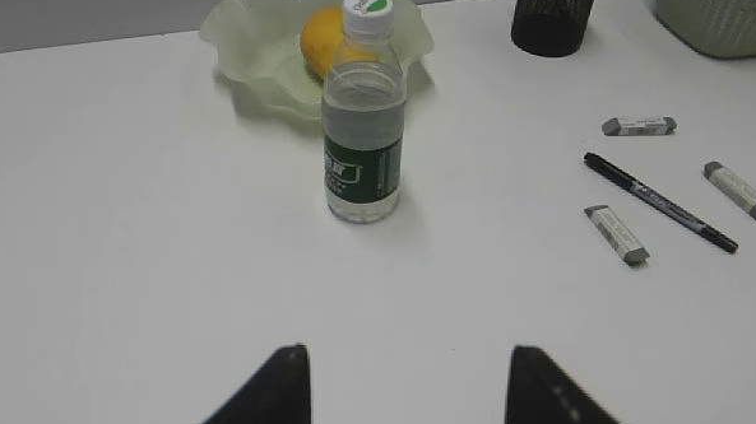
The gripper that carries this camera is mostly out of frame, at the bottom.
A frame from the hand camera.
Sideways distance, fingertips to the eraser near (616, 233), in millimeters? Leave out the unit. Positive means right.

164

